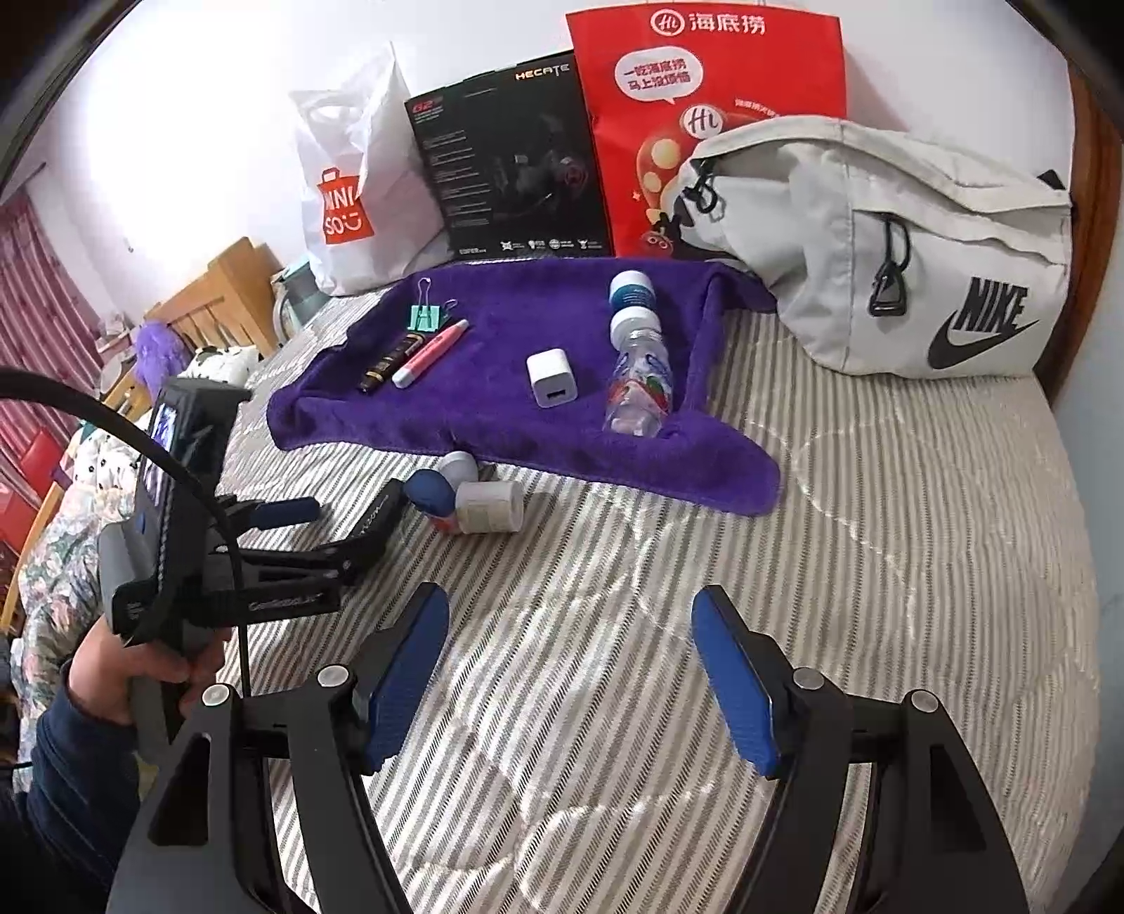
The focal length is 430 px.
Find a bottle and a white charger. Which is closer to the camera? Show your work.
Bottle: pixel (638, 410), depth ~ 23.1 cm
White charger: pixel (552, 379), depth ~ 27.3 cm
Compare the depths: 23.1 < 27.3
Closer to the camera: bottle
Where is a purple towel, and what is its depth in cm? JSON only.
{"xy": [552, 439], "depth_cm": 23.0}
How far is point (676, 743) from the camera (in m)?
0.158
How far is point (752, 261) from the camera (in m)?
0.251
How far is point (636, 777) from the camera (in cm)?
15.2
